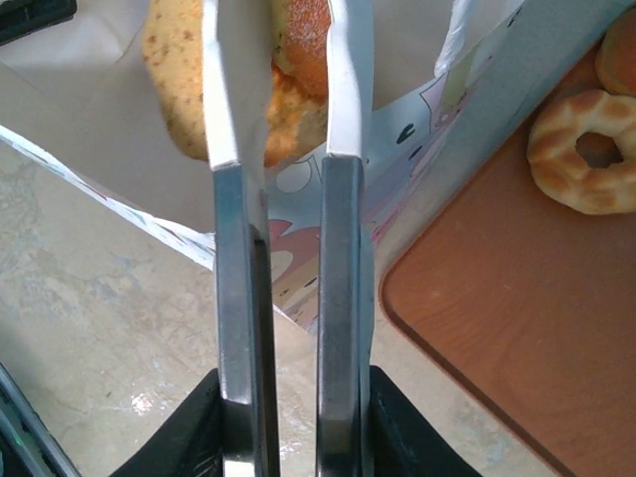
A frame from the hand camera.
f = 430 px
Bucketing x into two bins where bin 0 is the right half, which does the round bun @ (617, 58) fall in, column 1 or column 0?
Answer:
column 0
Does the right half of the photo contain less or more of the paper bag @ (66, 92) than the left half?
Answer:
less
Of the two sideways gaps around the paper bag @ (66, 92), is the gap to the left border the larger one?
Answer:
no
